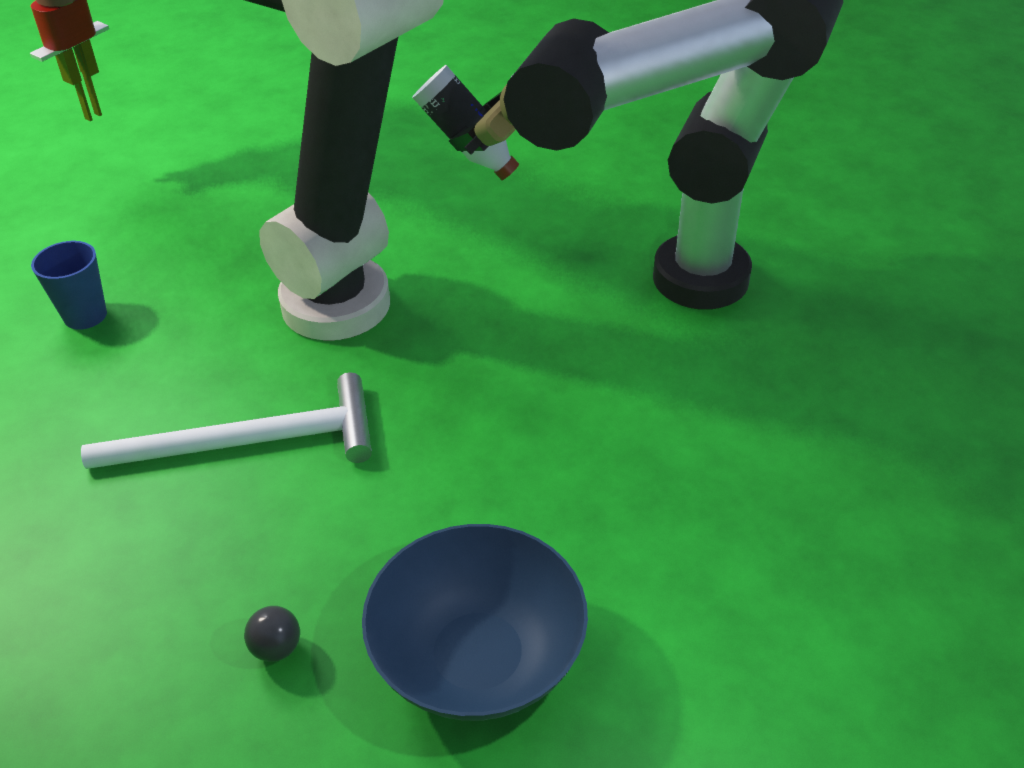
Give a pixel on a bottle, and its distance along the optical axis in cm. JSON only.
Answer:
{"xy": [460, 116], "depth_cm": 125.4}

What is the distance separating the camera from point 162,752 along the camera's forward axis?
2.874 feet

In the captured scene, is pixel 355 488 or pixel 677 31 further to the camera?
pixel 355 488

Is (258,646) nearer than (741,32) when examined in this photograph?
Yes

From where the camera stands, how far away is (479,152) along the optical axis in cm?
127.2

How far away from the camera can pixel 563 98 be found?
97.9 centimetres

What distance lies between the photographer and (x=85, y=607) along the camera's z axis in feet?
3.214

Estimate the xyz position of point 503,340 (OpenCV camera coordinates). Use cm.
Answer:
(-1.0, -5.0, 123.6)

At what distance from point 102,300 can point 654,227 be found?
691 millimetres

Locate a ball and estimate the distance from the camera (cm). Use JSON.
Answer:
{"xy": [272, 633], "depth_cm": 90.5}

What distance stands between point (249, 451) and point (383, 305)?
24.6cm

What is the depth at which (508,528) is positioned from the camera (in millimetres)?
959

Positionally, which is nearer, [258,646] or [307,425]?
[258,646]

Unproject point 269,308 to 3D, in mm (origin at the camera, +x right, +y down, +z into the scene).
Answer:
(-292, -91, 1285)

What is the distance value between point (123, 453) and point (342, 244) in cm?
31.9

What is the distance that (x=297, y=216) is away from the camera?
3.794 ft

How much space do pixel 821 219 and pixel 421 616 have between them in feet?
2.570

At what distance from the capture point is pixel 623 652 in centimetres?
93.6

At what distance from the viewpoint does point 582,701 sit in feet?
2.961
